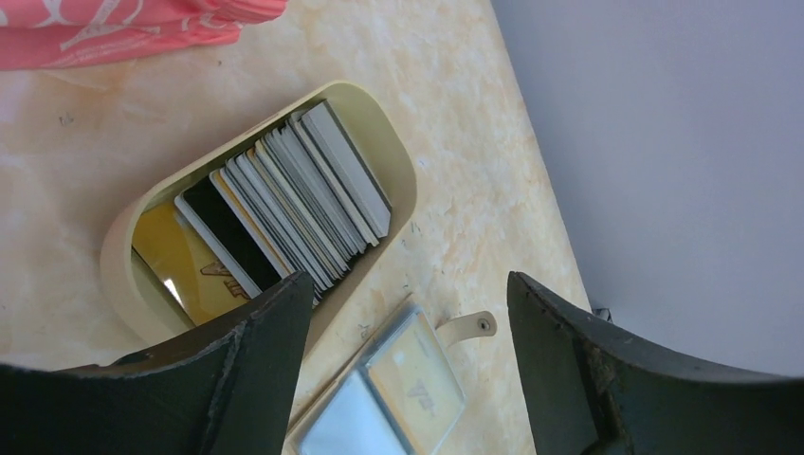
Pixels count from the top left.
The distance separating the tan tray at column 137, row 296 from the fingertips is 0.101 m.
